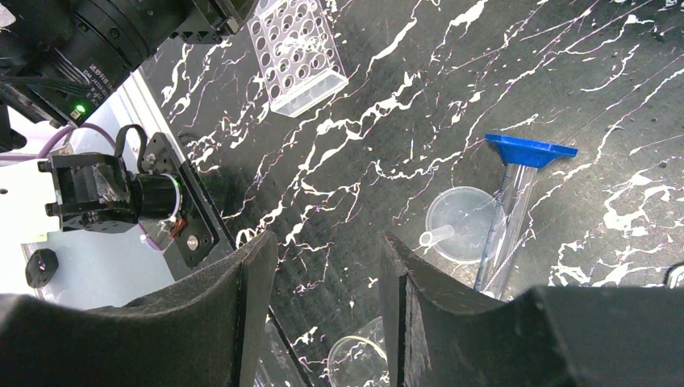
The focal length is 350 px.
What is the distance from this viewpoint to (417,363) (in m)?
0.071

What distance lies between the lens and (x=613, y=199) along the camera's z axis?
0.775ft

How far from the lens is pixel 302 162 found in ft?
1.226

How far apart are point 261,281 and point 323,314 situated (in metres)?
0.259

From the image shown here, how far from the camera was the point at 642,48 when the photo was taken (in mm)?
228

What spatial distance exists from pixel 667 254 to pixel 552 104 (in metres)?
0.123

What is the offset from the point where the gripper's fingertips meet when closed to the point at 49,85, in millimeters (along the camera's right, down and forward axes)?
(-153, -79, 40)

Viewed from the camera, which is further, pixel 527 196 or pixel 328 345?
pixel 328 345

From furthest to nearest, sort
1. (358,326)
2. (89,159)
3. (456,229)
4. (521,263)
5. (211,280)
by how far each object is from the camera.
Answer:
(89,159), (358,326), (456,229), (521,263), (211,280)

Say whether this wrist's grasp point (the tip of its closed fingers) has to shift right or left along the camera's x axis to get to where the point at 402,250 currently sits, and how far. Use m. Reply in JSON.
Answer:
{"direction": "right", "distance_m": 0.028}

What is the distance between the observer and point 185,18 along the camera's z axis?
0.243 m

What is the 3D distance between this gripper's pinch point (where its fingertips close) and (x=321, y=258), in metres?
0.218

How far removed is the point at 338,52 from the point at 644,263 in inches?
11.94

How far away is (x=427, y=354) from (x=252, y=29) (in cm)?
42.8

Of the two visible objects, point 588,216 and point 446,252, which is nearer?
point 588,216

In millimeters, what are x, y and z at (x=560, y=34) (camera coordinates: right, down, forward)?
(158, -118, 251)

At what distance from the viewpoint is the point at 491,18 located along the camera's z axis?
0.903 feet

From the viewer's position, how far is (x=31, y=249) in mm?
749

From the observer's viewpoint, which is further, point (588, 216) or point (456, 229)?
point (456, 229)

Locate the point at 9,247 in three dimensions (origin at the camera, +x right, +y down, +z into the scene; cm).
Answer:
(-75.2, 11.5, 78.1)

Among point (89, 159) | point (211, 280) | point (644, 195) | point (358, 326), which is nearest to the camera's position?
point (211, 280)

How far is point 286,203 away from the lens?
0.386 meters

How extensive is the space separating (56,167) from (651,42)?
0.516m

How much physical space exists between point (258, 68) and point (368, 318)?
0.302 meters

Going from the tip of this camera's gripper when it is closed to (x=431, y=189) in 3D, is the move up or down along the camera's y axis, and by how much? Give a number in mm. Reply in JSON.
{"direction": "up", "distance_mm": 25}

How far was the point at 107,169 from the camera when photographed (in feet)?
1.263

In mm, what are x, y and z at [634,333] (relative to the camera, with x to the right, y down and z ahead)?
(27, 12, 31)
